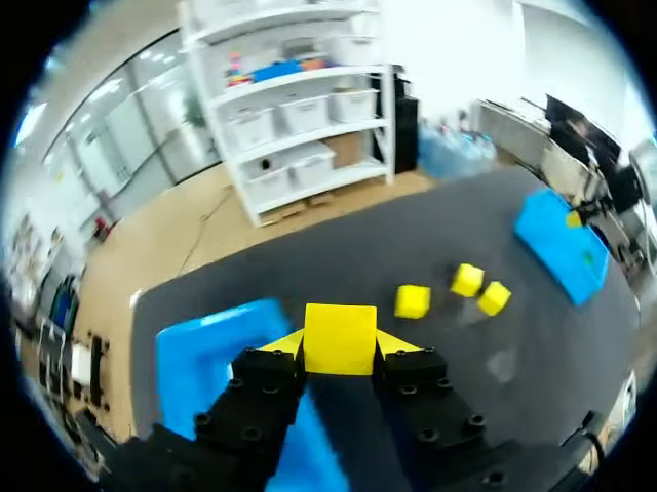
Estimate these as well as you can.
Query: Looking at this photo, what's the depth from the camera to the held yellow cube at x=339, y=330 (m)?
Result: Roughly 0.122 m from the viewpoint.
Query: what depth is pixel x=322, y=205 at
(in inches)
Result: Looks like 61.3 in.
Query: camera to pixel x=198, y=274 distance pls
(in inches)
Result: About 13.0 in.
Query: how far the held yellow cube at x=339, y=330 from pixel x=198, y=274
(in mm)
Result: My estimate is 329 mm.
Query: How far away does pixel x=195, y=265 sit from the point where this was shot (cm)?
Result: Depth: 128.4 cm.
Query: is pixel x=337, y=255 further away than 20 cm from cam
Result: yes
